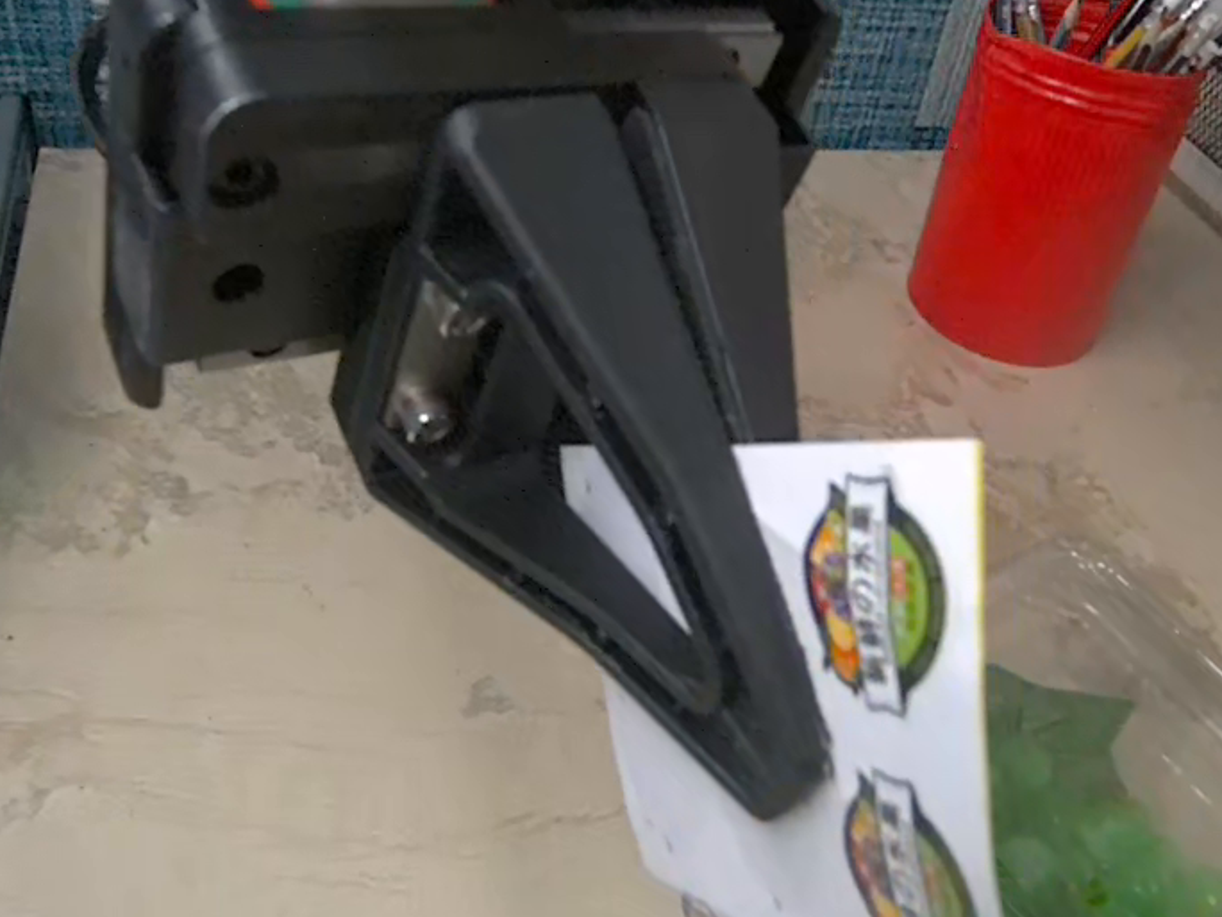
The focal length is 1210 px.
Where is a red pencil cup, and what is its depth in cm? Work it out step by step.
Position in the image: (1067, 133)
Endpoints: (1001, 359), (1090, 62)
Size in pixels = √((1090 − 1001)² + (359 − 62)²) = 310 px
True size ≈ 15.0 cm
Depth = focal length × true size / size in pixels = 1210 × 15.0 / 310 = 58.5 cm
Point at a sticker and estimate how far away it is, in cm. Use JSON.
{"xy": [878, 603], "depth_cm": 12.5}
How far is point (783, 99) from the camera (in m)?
0.184
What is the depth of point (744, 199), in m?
0.158
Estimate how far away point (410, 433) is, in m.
0.167
